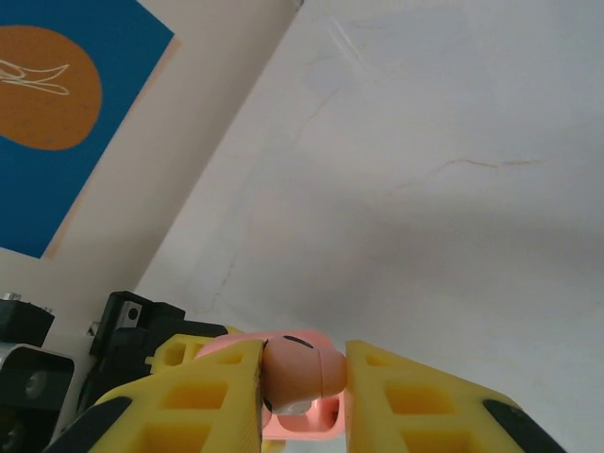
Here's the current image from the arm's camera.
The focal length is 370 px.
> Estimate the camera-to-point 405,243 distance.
327 mm
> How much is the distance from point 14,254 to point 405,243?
558 mm
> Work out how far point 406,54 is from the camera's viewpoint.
426 mm
